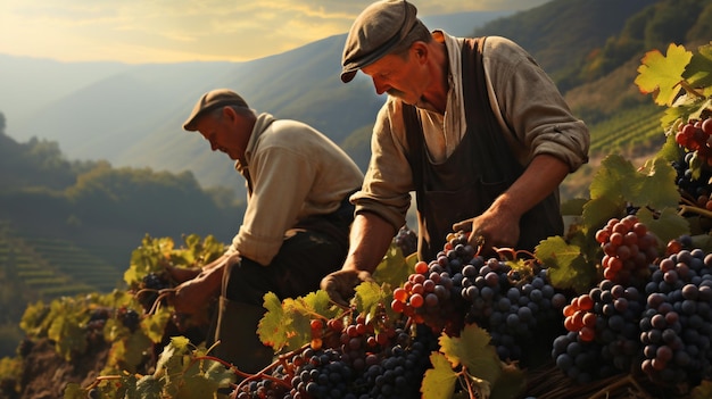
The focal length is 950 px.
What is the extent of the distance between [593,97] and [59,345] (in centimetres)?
4489

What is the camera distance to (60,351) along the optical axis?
30.5 feet

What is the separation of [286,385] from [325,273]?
2.43 meters

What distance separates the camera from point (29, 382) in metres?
10.0

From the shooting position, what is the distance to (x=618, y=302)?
197cm

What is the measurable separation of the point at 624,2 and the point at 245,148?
66975 mm

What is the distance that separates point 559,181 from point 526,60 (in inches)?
18.1

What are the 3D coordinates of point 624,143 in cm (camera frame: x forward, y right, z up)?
(3697, 1049, 217)

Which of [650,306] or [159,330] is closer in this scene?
[650,306]

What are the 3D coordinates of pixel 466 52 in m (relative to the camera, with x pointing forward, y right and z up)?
(3.30, 0.39, 0.51)

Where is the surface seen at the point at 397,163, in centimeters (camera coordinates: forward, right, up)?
(355, 16, 14)

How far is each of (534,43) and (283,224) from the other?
221 feet

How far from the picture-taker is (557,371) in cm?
223

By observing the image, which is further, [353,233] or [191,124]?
[191,124]

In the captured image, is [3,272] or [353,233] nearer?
[353,233]

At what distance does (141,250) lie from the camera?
25.0 ft

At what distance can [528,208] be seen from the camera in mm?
2881

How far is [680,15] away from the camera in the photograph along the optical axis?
5200 cm

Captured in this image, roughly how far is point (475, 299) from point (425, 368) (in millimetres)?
306

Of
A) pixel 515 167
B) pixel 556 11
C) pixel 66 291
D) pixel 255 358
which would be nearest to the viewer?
pixel 515 167

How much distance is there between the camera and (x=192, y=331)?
263 inches

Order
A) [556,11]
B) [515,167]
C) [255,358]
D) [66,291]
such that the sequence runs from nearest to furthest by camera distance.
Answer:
[515,167] → [255,358] → [66,291] → [556,11]

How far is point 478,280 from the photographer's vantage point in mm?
2293
